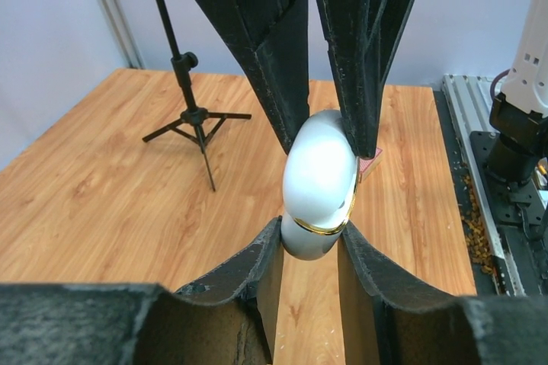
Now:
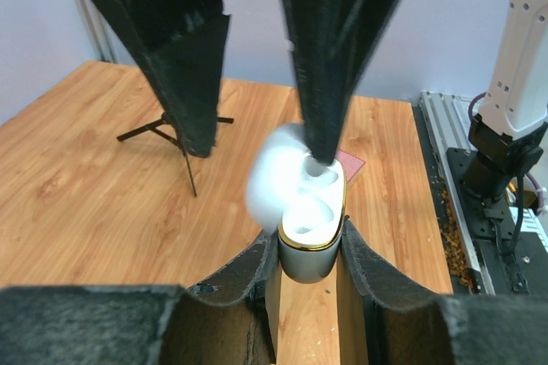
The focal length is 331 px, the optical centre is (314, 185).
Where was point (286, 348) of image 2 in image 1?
[299, 336]
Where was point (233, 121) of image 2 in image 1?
[251, 117]
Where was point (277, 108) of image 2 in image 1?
hidden
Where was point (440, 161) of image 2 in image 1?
[463, 146]
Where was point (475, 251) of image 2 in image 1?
[500, 237]
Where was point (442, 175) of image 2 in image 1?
[465, 160]
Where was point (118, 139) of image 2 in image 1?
[143, 140]
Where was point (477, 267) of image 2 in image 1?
[501, 255]
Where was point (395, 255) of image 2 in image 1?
[413, 244]
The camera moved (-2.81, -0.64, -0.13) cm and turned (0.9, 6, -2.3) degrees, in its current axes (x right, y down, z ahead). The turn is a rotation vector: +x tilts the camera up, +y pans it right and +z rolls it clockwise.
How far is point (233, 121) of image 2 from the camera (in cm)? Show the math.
In image 1: (251, 117)
Lens distortion: small
Without the rotation = (251, 117) rotated by (-0.9, -6, 2.3) degrees = (217, 118)
Parallax in x = 217 − 233 = -16 px
Pixels from centre = 217 − 314 = -97 px
Depth = (focal length × move right − pixels from centre × move ahead) / parallax = (331 × (-2.81) − (-97) × (-0.13)) / (-16) = (-930.11 − 12.61) / (-16) = -942.72 / (-16) = 58.9 cm
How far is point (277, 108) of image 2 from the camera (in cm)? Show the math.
In image 1: hidden, so can't triangulate
Estimated depth ≈ 65.0 cm
